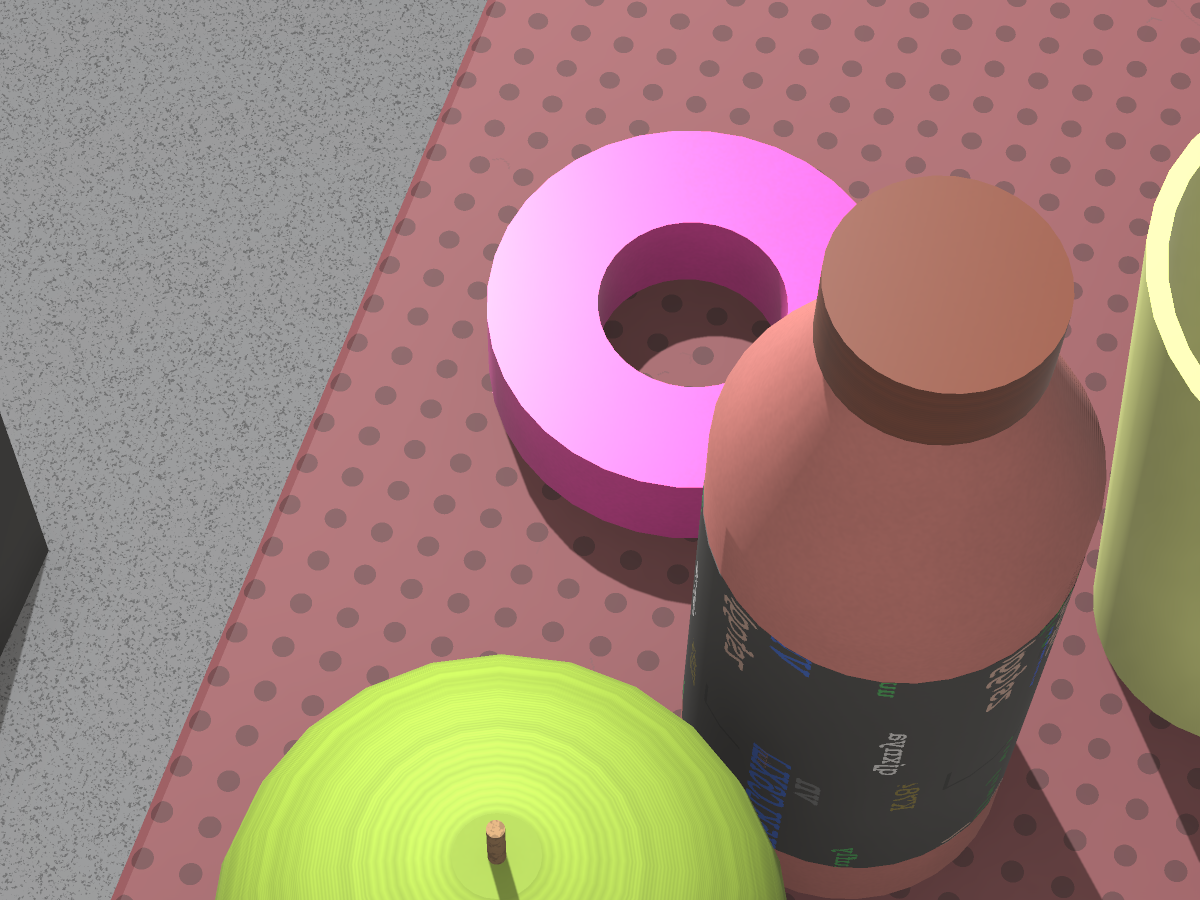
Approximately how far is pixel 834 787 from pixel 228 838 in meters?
0.104

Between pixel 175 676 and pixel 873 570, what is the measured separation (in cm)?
94.4

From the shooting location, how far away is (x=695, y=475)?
1.584 ft

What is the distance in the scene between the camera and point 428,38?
1443 millimetres

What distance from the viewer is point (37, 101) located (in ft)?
4.669

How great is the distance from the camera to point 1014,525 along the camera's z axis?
371mm

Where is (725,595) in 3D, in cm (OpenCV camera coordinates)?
(1.7, 2.0, 40.1)

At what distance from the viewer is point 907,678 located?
39.0 cm

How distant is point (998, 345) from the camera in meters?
0.347

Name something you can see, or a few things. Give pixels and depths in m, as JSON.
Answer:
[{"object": "bottle", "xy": [893, 535], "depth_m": 0.369}]

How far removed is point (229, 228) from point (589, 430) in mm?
928

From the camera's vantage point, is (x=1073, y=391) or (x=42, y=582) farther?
(x=42, y=582)

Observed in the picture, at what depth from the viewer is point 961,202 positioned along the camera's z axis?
0.356 meters

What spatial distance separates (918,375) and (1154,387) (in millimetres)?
72

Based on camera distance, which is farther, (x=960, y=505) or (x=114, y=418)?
(x=114, y=418)

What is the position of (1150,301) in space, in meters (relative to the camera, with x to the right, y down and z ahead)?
(0.074, -0.020, 0.396)

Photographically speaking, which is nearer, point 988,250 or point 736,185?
point 988,250

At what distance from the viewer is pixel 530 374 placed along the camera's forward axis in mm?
491
